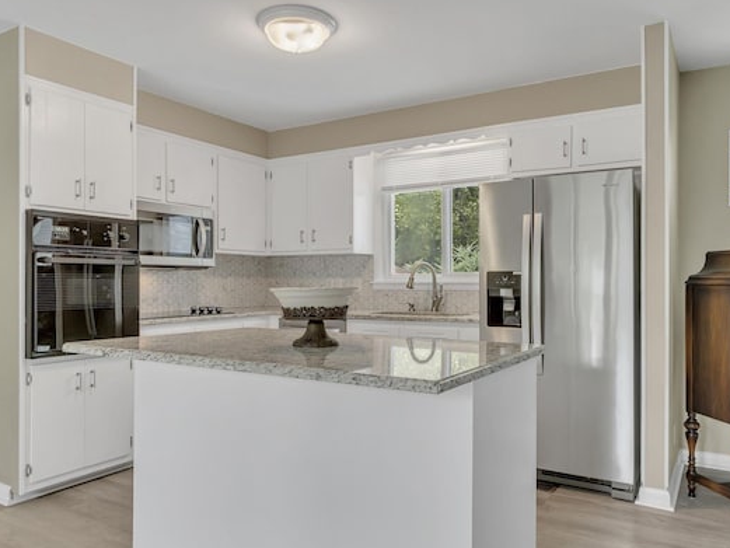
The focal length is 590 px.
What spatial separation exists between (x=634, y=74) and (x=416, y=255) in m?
2.10

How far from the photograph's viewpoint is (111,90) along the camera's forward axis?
12.0 ft

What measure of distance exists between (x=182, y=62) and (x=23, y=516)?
270 centimetres

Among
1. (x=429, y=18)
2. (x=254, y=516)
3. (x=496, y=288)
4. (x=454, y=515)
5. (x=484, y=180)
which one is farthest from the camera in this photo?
(x=484, y=180)

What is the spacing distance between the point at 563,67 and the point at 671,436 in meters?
2.31

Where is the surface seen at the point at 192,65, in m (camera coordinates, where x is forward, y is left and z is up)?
(3.74, 1.08, 1.31)

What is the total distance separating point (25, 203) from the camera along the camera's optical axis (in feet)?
10.6

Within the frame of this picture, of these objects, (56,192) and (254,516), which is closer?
(254,516)

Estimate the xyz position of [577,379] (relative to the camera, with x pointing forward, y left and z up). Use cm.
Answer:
(332, -122, -60)

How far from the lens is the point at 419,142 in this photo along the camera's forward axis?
4.52 m

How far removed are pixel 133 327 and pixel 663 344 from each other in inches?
122

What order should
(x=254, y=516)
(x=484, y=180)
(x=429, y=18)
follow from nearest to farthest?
(x=254, y=516) < (x=429, y=18) < (x=484, y=180)

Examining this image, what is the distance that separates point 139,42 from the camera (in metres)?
3.41

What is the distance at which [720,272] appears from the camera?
3.05 m

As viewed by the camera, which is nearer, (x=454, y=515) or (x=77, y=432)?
(x=454, y=515)

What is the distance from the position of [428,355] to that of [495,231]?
1.95 metres

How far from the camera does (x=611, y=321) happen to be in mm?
3219

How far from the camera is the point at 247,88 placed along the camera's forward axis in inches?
165

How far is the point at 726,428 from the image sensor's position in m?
3.64

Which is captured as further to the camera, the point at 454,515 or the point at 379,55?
the point at 379,55

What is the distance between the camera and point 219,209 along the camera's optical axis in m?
4.84

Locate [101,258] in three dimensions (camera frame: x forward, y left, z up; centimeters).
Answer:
(356, 156, 9)

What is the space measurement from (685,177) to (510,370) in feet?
8.69
